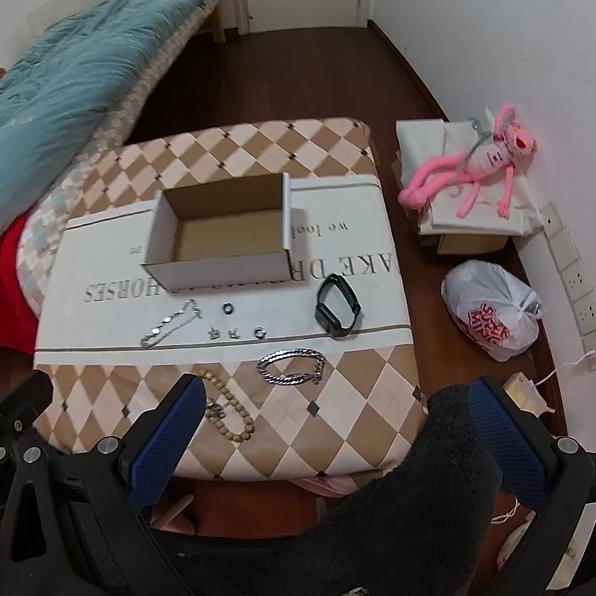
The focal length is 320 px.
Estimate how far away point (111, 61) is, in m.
0.482
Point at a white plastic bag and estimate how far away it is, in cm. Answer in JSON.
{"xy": [497, 309], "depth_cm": 68.2}
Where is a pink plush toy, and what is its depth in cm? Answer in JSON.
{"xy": [511, 143], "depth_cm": 66.8}
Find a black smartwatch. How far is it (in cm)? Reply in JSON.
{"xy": [326, 319], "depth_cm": 34.5}
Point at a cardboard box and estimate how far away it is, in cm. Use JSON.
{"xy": [218, 233], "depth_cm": 41.9}
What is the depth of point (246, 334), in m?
0.363
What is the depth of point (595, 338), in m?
0.560
